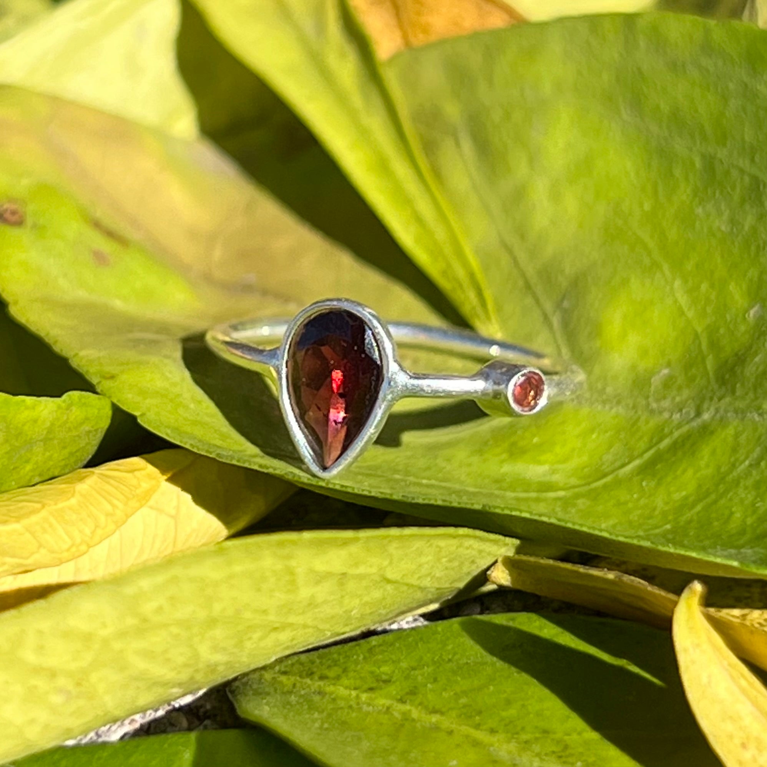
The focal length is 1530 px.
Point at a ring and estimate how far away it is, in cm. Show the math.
Pixel: (371, 375)
Endpoints: (208, 344), (561, 381)
Apparent size = √((561 − 208)² + (381 − 344)²) = 355 px
Real size ≈ 1.9 cm
Distance from the camera = focal length × real size ÷ apparent size = 1530 × 1.9 ÷ 355 = 8.2 cm
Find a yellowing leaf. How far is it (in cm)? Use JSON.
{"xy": [587, 587], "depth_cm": 7.6}
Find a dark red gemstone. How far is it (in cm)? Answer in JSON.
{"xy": [334, 381], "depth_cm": 8.7}
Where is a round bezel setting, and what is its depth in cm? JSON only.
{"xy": [528, 392], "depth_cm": 8.0}
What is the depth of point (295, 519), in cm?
8.7
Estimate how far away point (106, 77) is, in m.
0.091
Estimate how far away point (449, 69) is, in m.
0.088
